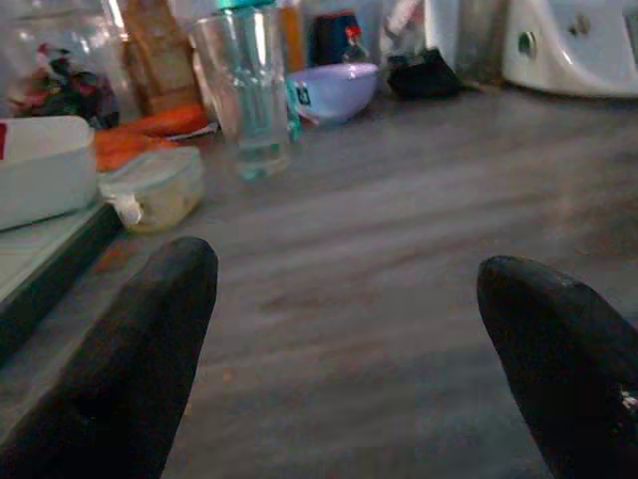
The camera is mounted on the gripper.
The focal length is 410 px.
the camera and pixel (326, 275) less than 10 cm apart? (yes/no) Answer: no
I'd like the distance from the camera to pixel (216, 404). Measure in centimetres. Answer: approximately 16 cm
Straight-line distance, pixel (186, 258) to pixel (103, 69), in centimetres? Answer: approximately 67 cm
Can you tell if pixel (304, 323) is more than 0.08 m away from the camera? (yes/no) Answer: yes
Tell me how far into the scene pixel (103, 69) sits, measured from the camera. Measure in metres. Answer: approximately 0.62 m
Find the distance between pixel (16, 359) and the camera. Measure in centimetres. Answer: approximately 21 cm
